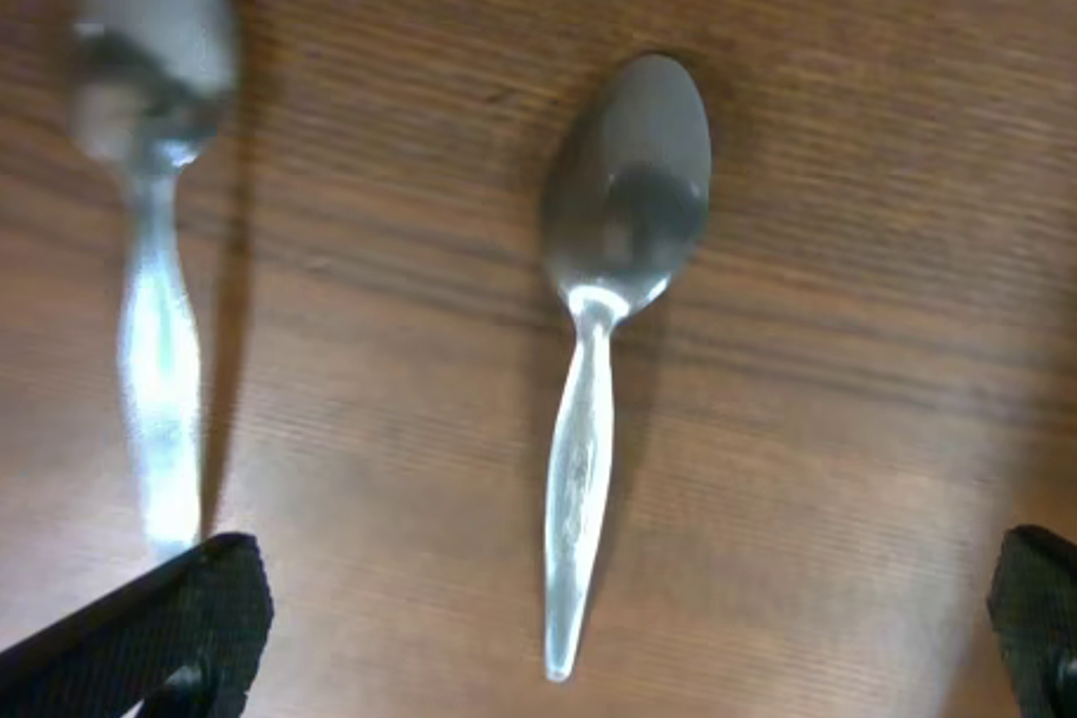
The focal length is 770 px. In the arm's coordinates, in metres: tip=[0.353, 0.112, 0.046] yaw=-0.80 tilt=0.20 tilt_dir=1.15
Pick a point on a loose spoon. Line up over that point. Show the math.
Loose spoon: at (615, 298)
Where the gripper would land: (654, 396)
Gap right in the picture ≈ -0.007 m
Gap up in the picture ≈ 0.021 m
Picture right, in the arm's axes = (cos(yaw), sin(yaw)) = (cos(-0.80), sin(-0.80)) = (0.697, -0.717)
Picture up, in the arm's axes = (-sin(yaw), cos(yaw)) = (0.717, 0.697)
Move = gap right × picture right + gap up × picture up = -0.007 × (0.697, -0.717) + 0.021 × (0.717, 0.697) = (0.010, 0.020) m
New position = tip + move = (0.353, 0.112) + (0.010, 0.020) = (0.363, 0.132) m
Distance to move = √(0.010² + 0.020²) = 0.022 m
Lined up to begin with (within 0.02 m)? 0.022 ≥ 0.02, so no
